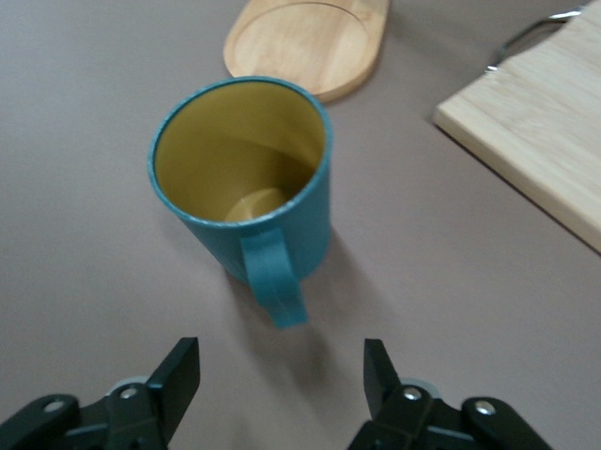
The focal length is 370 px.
Locate the cup with one point. -> (x=245, y=187)
need to line up on the can at (x=417, y=126), how much each way
Give it in inches. Number only. Count right and up as positive. -> No can in this image.
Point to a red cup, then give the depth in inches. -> Can't see any red cup.
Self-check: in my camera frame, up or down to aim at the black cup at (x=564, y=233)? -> Not in this picture.
